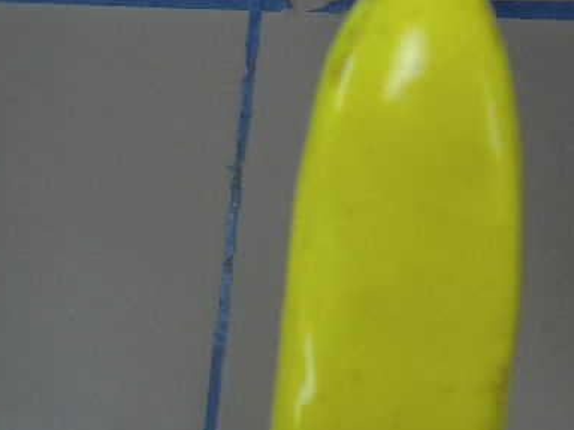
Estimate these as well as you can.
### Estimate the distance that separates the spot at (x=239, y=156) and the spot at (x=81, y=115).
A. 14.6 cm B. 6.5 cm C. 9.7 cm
A.

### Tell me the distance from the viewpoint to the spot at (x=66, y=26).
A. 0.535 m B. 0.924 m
A.

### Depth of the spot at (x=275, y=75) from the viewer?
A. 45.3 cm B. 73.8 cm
A.

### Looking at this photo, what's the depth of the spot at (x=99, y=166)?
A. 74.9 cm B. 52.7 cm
B.

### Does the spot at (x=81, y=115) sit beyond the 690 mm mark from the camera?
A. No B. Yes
A.

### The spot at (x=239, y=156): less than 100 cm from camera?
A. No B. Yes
B.

